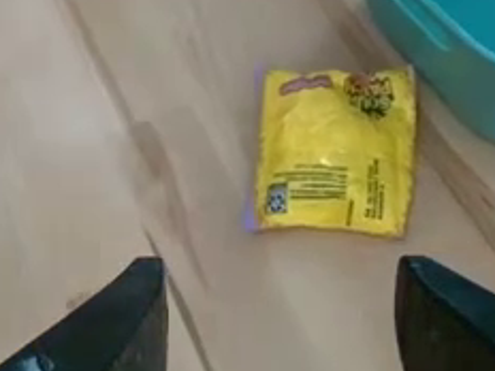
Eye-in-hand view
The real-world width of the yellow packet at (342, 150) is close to 66 mm.
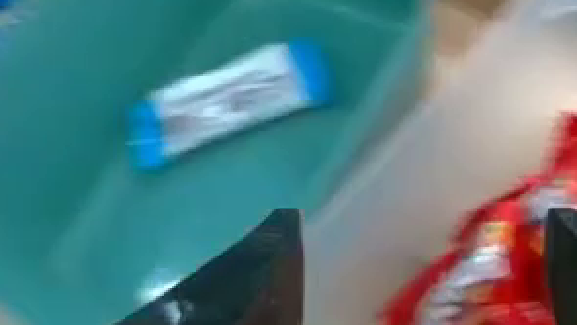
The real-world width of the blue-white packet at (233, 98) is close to 29 mm.
